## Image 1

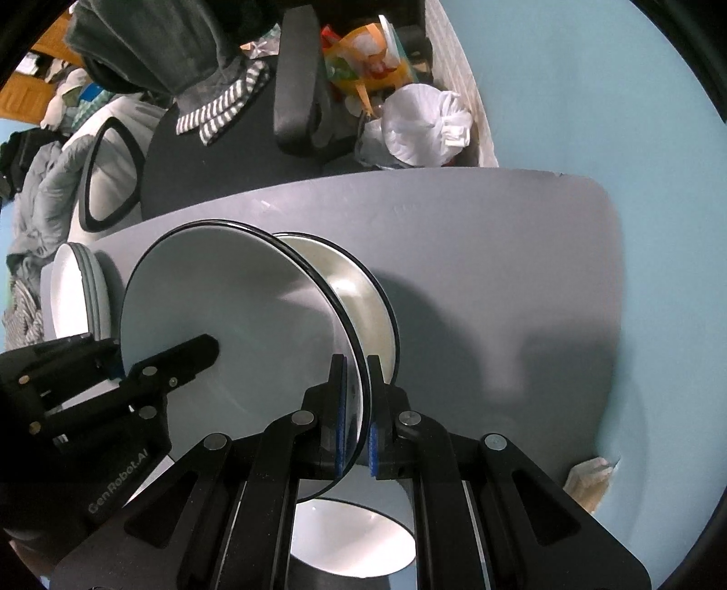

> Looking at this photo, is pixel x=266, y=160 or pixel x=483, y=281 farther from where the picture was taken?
I think pixel x=266, y=160.
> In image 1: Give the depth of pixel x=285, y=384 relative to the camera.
About 139 millimetres from the camera.
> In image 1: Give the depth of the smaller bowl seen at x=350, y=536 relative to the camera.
186 millimetres or so.
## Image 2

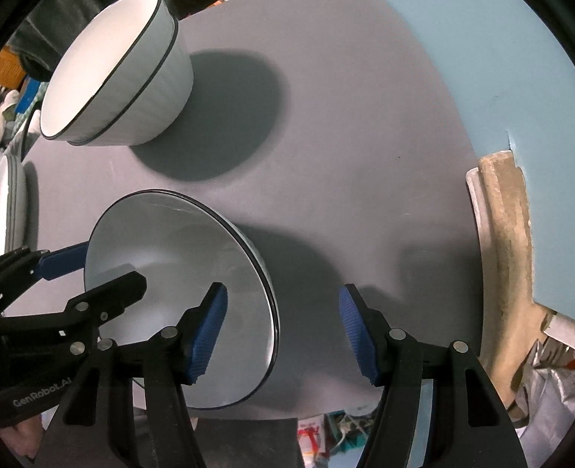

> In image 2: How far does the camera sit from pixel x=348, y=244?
Roughly 151 millimetres.
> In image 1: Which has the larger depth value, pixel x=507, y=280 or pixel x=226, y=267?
Farther: pixel x=507, y=280
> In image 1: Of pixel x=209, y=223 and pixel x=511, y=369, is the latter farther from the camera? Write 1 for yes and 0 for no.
1
